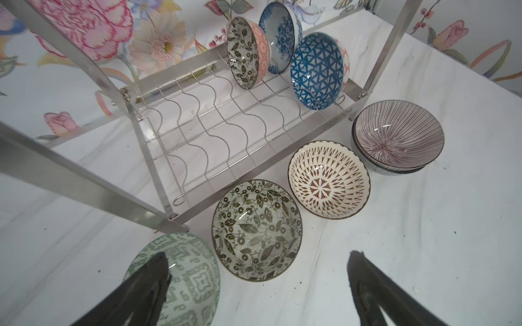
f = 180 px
Counting pixel columns from the left edge, does the pink-lined bowl near (398, 135) come after the middle column?
(A) yes
(B) no
Answer: A
Panning which way, right or left, would be sensible if you want the dark dotted bowl near (367, 162) centred in the shot?
(A) left
(B) right
Answer: B
Moving the dark dotted bowl near (367, 162) the least distance sideways to touch a side border, which border, left or right, would it touch?
(A) right
(B) left
Answer: A
If I poke the pink-lined bowl near (398, 135) on its right side, will it slide toward the centre of the photo?
(A) no
(B) yes
Answer: B
